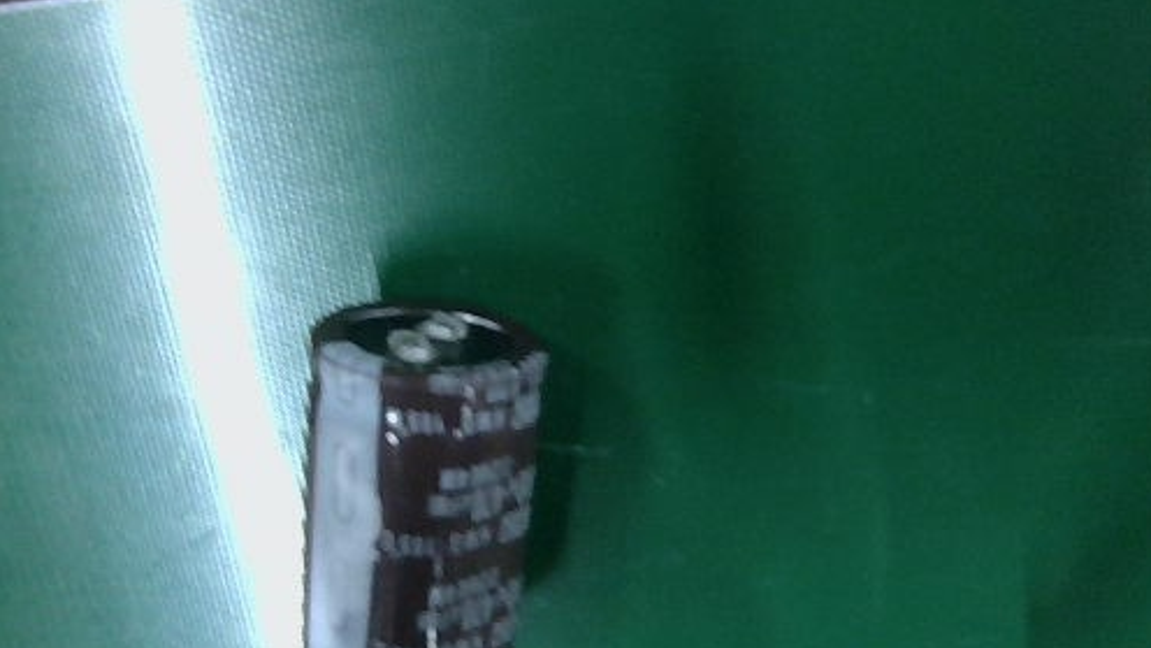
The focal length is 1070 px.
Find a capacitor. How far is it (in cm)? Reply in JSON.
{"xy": [425, 393], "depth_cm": 12.6}
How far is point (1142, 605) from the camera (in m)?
0.16
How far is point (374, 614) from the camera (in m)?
0.14
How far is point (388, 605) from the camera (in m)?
0.14
